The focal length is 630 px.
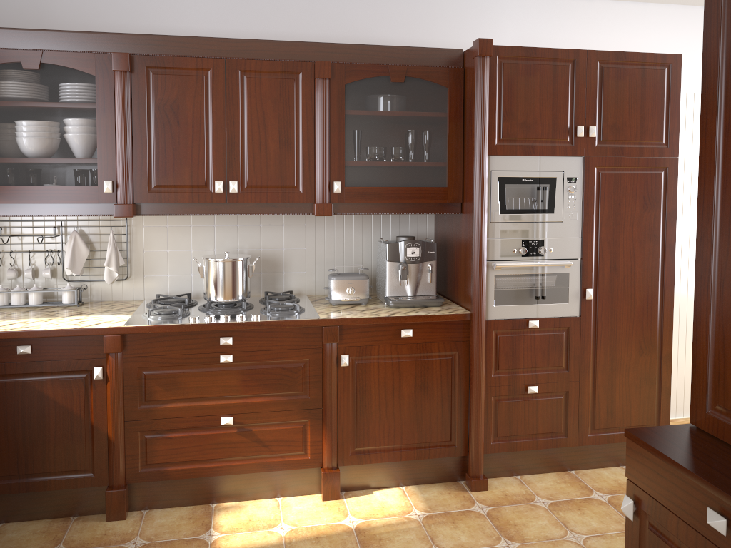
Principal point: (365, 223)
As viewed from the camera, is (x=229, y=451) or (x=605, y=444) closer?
(x=229, y=451)

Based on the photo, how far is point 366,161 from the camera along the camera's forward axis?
2.89 meters

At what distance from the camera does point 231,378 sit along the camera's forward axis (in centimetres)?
271

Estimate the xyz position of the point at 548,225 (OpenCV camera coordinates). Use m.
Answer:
(0.86, 0.01, 2.97)

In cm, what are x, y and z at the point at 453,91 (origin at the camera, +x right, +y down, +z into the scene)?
(41, -62, 295)

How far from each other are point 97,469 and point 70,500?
18cm

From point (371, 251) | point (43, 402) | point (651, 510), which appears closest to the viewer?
point (651, 510)

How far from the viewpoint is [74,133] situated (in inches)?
104

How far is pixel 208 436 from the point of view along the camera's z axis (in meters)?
2.71

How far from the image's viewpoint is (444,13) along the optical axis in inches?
134

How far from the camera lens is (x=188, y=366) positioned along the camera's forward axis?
2.68 meters

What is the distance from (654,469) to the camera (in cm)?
145

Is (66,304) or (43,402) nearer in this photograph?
(43,402)

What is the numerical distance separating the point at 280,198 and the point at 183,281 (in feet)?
2.56

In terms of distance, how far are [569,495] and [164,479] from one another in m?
1.78

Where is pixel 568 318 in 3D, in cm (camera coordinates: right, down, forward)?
(97, 45, 300)

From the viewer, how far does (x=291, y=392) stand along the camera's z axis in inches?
109

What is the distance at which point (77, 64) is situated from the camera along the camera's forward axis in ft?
8.62

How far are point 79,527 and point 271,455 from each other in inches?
31.7

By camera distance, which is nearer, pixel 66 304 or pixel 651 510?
pixel 651 510

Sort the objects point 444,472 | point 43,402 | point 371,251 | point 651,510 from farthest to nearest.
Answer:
point 371,251
point 444,472
point 43,402
point 651,510

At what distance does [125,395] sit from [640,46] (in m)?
3.27

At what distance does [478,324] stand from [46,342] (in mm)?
1827
